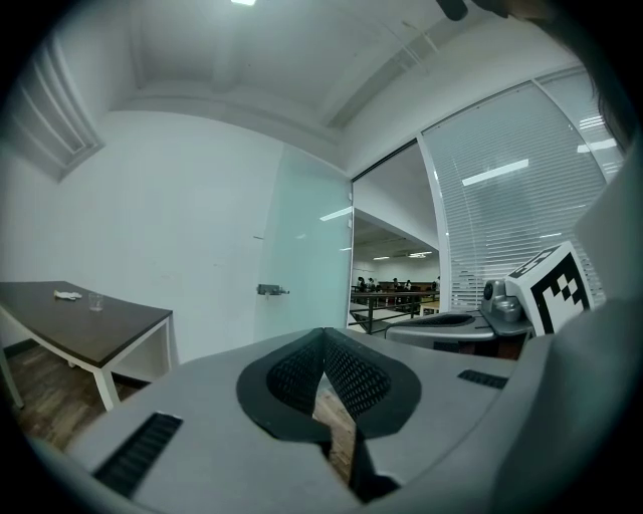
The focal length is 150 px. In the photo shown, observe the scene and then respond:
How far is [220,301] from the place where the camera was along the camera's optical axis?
1.095m

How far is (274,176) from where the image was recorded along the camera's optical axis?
4.663 feet

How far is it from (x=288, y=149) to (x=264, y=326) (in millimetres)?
1810

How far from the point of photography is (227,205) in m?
1.182

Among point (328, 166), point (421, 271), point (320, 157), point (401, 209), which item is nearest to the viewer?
point (328, 166)

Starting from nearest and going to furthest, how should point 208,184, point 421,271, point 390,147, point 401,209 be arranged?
1. point 208,184
2. point 390,147
3. point 401,209
4. point 421,271

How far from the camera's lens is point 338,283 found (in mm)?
1623

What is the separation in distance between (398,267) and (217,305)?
5.237 metres

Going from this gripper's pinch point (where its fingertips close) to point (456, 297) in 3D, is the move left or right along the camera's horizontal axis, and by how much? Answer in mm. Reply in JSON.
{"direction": "right", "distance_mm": 851}

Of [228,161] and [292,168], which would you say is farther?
[292,168]

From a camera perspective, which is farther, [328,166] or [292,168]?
[328,166]

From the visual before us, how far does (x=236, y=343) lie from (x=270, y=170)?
1.701m

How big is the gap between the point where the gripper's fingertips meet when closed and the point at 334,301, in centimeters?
152.2

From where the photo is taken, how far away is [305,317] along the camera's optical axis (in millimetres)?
1375

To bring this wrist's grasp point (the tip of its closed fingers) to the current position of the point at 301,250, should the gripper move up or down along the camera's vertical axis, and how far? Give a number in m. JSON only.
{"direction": "up", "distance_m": 0.110}

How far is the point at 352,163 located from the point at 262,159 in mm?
1262

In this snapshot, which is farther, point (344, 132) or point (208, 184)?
point (344, 132)

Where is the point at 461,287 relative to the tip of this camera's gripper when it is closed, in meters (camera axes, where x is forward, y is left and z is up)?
(0.655, -0.876, -0.147)

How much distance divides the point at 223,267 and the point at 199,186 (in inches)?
30.06

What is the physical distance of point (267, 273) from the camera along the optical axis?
1231mm

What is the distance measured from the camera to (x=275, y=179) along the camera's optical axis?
1.358m

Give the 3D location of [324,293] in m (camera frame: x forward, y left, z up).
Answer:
(1.511, -0.006, -0.379)

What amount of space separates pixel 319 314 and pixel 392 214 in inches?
96.17

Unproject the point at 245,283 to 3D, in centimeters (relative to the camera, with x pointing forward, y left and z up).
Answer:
(122.0, 67.2, -23.6)

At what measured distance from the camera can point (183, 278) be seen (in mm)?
955

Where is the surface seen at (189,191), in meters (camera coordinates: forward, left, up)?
(1.004, 1.160, 0.566)

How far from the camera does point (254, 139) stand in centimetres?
132.5
